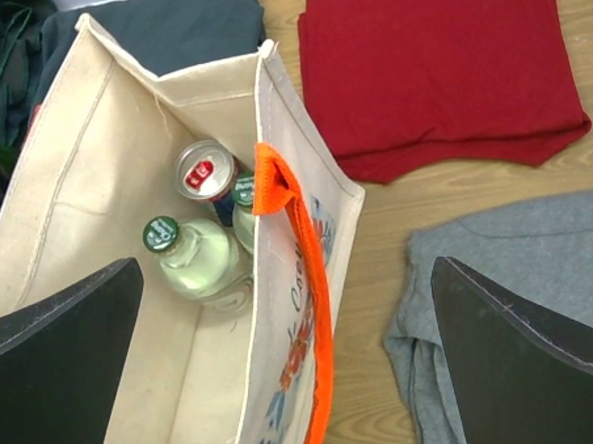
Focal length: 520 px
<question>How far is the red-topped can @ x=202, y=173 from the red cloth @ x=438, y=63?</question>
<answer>28.1 centimeters.</answer>
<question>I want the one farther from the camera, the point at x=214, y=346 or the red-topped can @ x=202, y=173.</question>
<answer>The point at x=214, y=346.</answer>
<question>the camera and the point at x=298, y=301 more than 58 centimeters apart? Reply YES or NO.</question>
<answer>NO.</answer>
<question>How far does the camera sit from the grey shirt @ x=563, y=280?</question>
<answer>42.4 centimeters.</answer>
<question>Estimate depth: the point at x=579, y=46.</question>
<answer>51.8 centimeters.</answer>
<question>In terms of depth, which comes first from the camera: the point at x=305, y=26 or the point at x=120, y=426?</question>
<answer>The point at x=120, y=426.</answer>
